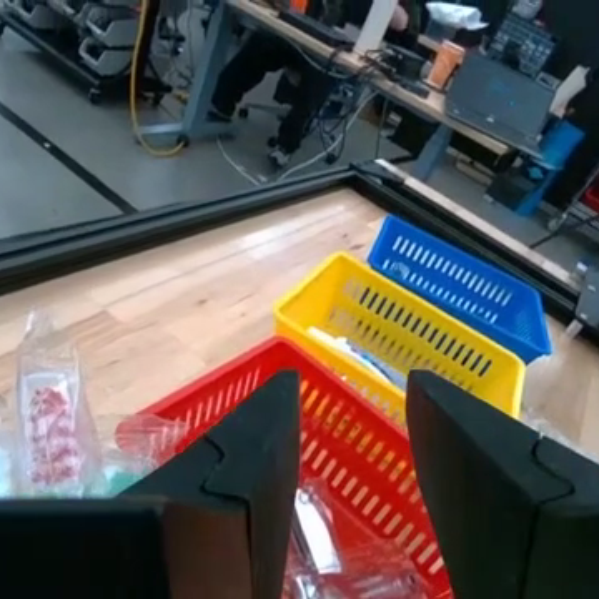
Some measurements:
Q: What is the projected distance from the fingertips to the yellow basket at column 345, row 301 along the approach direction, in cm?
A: roughly 27.9 cm
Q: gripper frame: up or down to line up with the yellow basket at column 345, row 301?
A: down
